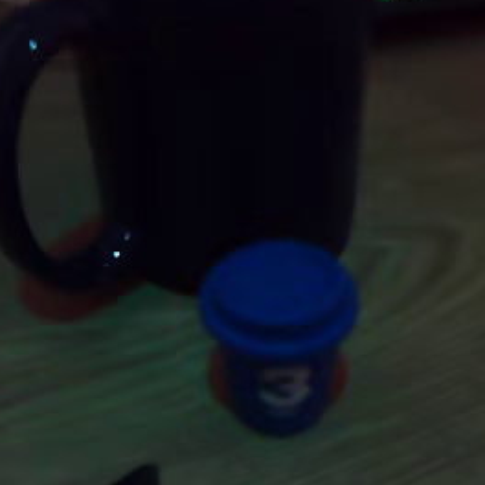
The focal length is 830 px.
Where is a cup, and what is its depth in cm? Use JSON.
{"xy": [280, 300], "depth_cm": 18.2}
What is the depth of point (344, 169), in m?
0.237
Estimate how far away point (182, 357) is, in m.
0.228
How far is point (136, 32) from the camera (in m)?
0.191
